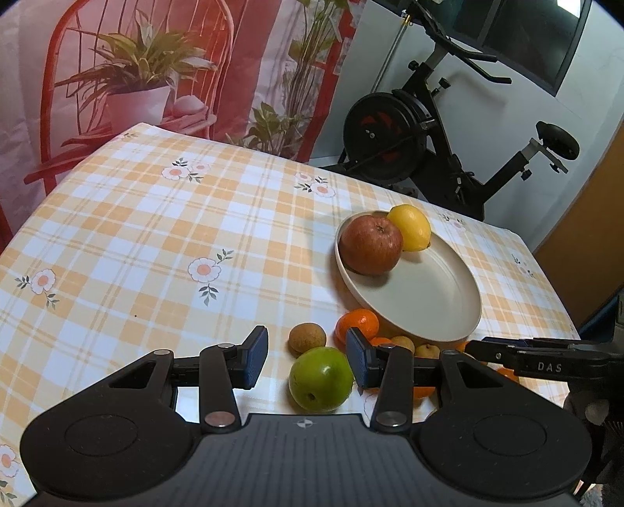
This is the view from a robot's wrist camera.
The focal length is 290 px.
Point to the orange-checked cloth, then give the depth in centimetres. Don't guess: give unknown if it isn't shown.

(156, 242), 27 cm

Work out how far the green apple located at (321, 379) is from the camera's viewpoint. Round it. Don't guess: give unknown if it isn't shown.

18 cm

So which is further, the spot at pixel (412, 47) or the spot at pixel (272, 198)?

The spot at pixel (412, 47)

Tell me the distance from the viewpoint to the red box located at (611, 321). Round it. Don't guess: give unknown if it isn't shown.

unknown

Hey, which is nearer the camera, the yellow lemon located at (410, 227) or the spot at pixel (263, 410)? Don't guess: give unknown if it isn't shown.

The spot at pixel (263, 410)

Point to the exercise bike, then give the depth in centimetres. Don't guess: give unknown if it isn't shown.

(429, 133), 114 cm

